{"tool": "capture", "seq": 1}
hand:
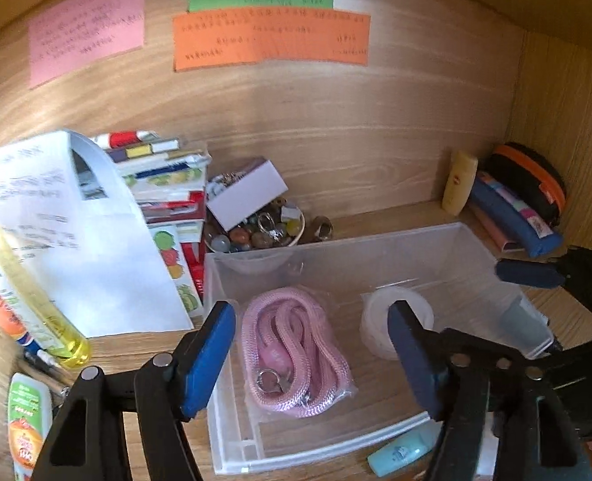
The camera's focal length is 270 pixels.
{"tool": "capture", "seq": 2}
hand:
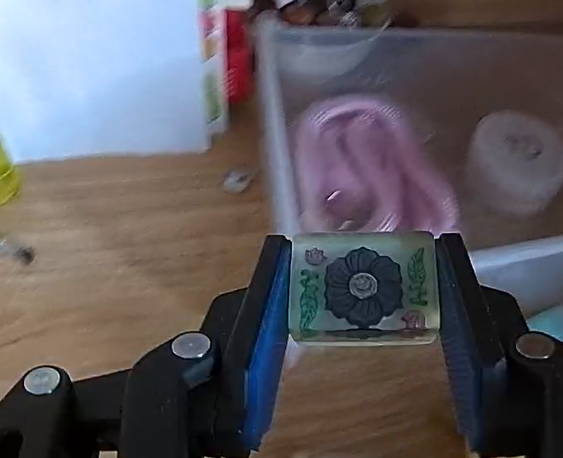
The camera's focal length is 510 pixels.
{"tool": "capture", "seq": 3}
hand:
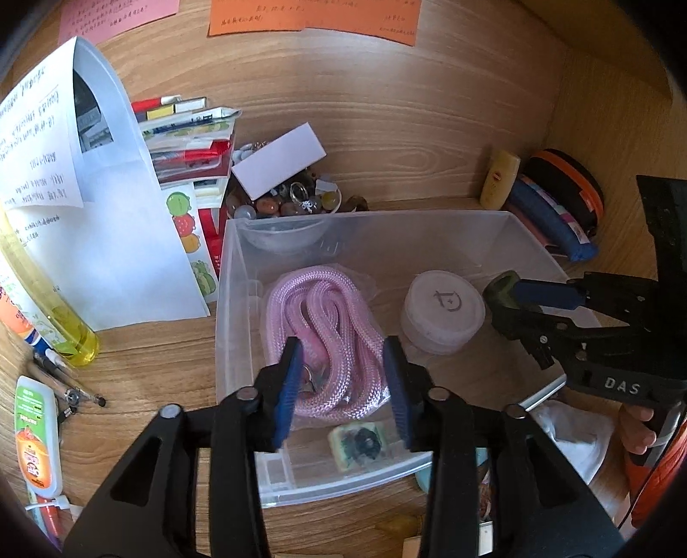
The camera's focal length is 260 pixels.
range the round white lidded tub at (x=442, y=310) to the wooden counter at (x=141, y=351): 24 cm
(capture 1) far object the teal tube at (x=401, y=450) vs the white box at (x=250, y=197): The white box
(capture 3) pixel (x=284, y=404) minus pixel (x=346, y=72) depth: -13 cm
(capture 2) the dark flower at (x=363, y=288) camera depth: 11 cm
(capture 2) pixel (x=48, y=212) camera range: 28 cm
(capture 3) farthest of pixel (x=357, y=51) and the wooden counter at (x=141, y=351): Pixel (x=357, y=51)
